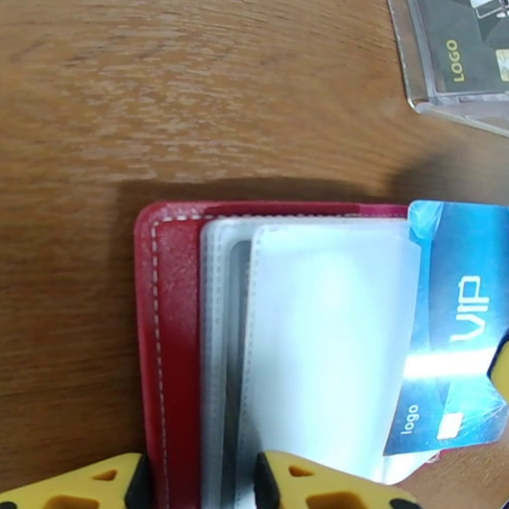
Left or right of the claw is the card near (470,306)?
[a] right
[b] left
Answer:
a
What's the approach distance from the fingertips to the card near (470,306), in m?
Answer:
0.019m
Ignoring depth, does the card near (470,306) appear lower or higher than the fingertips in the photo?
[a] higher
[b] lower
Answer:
a
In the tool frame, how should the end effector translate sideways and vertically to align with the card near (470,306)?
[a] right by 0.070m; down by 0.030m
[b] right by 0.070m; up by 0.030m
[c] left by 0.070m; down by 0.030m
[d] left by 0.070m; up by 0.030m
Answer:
b
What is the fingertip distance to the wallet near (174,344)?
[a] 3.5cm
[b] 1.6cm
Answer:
a
